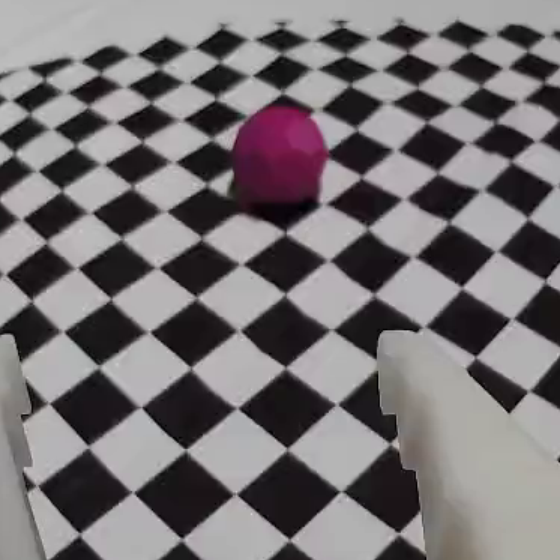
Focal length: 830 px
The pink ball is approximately 32mm in width.
